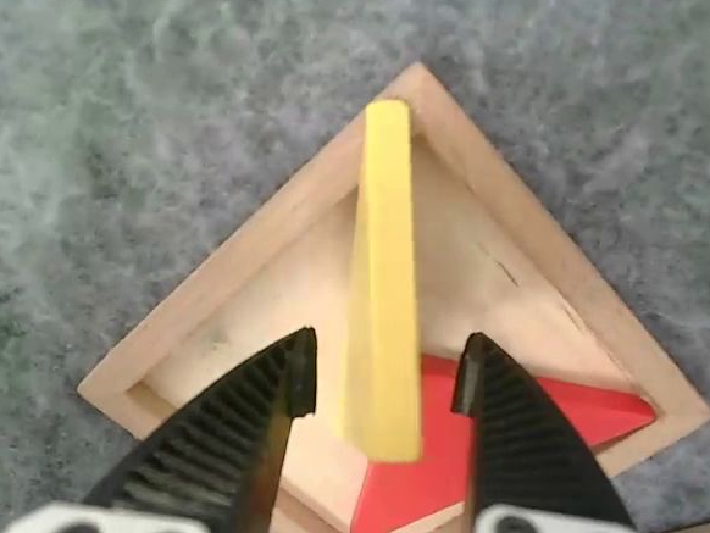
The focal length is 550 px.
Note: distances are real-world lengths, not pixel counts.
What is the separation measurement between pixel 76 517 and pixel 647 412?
136mm

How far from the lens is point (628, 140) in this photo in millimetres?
125

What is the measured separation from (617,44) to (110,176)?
4.64 inches

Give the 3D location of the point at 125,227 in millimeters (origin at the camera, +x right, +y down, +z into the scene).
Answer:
(-57, -10, 137)

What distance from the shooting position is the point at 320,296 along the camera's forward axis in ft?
0.465

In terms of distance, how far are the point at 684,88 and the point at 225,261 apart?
4.37 inches

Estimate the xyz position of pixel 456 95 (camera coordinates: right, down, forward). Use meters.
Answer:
(0.023, -0.038, 0.122)

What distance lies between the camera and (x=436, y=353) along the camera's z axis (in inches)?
5.84

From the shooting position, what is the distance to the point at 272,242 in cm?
13.0

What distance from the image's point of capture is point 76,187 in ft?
0.437

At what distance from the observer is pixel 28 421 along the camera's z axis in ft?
0.540

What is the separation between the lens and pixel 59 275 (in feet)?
0.471

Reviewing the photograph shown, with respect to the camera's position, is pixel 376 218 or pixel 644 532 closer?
pixel 376 218

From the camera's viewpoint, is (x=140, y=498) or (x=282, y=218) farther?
(x=282, y=218)

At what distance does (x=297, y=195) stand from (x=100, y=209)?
50 mm

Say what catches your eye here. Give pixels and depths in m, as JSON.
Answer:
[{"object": "square wooden tray", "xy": [244, 238], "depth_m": 0.130}, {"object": "red triangle", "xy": [610, 416], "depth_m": 0.146}]

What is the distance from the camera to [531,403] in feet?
0.335

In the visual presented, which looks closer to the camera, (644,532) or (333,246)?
(333,246)
